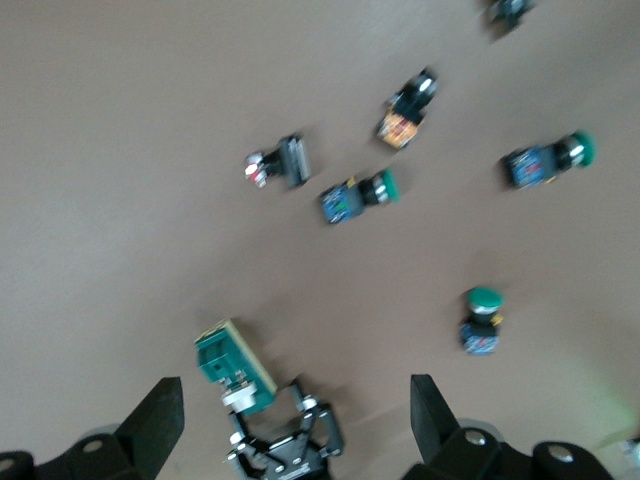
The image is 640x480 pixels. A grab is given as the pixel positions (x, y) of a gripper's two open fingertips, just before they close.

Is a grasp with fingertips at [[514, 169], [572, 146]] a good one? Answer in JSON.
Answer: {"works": false, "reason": "too_narrow"}

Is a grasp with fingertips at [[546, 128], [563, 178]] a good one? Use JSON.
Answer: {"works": true}

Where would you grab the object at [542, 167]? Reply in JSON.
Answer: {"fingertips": [[536, 133], [548, 181]]}

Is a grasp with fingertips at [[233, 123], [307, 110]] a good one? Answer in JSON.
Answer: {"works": false, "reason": "misses"}

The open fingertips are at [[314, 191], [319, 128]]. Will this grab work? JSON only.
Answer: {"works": false, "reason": "slips"}

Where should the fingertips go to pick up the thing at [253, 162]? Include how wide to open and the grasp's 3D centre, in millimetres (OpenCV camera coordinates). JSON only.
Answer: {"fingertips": [[284, 190], [285, 126]], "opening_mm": 67, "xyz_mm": [-40, -87, 408]}

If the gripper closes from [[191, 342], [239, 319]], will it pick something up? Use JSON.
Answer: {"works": false, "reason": "off_balance"}

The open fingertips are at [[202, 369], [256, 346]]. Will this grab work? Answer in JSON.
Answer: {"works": true}

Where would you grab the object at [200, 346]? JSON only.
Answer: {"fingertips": [[218, 382], [251, 350]]}

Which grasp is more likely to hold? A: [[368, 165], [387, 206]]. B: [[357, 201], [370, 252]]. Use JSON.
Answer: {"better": "A", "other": "finger_hits_object"}

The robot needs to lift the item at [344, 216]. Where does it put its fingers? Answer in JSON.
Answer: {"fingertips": [[346, 168], [367, 216]]}

